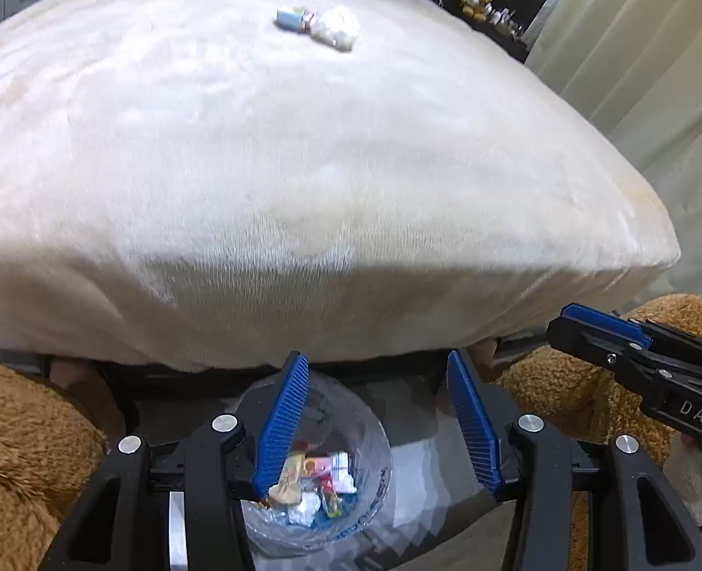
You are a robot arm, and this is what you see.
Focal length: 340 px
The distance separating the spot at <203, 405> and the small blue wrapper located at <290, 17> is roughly 22.4 in.
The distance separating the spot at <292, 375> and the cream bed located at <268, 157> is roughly 5.5 in.
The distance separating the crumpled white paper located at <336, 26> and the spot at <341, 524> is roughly 25.3 in.
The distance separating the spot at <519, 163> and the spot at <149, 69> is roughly 13.6 in.
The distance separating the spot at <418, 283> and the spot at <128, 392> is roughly 18.1 in.
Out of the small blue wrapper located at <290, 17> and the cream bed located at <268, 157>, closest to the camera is the cream bed.
